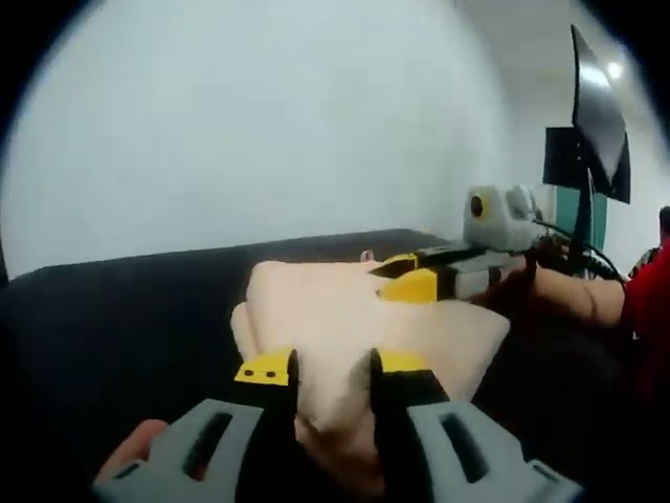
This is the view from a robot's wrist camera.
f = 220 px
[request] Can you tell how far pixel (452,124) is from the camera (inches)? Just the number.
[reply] 29.0
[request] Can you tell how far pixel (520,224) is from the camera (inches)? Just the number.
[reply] 6.5
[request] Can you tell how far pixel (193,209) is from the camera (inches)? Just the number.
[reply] 12.5
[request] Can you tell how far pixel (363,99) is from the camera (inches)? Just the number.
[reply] 17.9
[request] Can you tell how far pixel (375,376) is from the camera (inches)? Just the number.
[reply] 3.6
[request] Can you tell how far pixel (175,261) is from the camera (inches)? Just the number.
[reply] 10.9
